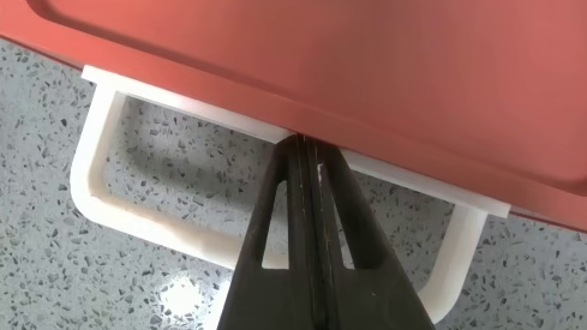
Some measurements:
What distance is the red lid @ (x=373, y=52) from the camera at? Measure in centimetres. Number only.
10.5
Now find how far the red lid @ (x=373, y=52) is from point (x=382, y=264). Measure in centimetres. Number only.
5.7
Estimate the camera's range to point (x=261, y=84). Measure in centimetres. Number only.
10.7
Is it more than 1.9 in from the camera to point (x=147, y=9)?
Yes.
